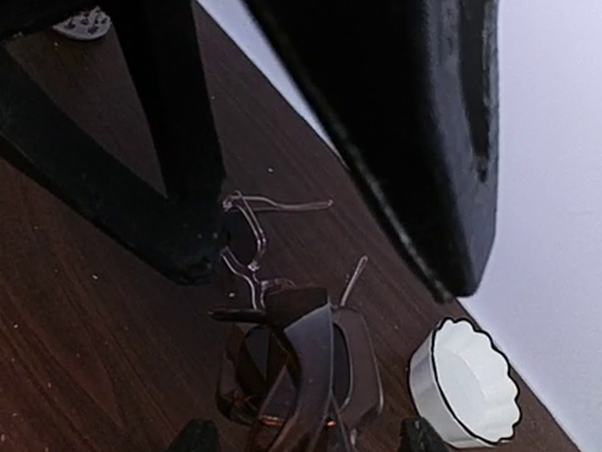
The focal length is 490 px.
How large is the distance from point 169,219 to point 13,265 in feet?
0.84

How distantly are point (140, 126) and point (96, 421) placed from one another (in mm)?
280

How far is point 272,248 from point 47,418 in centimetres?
25.8

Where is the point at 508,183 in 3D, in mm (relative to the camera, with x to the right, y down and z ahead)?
(252, -48, 553)

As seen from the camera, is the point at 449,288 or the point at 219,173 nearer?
the point at 449,288

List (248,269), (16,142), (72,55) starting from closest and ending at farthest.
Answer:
1. (16,142)
2. (248,269)
3. (72,55)

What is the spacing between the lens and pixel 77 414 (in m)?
0.26

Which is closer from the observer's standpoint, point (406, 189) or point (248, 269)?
point (406, 189)

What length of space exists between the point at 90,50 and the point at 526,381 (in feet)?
2.25

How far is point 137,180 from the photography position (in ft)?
0.28

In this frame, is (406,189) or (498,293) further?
(498,293)

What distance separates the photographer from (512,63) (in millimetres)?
510

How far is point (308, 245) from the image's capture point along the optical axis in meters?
0.49

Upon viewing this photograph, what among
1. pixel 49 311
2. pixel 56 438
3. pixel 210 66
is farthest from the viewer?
pixel 210 66

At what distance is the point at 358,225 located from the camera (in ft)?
1.85

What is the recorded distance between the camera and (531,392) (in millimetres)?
566

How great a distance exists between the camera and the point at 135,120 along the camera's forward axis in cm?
43.8

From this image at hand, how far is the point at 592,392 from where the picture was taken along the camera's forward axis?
0.56 meters

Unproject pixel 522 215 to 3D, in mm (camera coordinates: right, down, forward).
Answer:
(272, -9, 554)

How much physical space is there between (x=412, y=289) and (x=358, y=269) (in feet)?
0.28

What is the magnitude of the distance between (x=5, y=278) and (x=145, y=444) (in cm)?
13.8

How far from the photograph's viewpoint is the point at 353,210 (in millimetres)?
576

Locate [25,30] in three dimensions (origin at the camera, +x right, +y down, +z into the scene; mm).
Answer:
(-47, -32, 68)
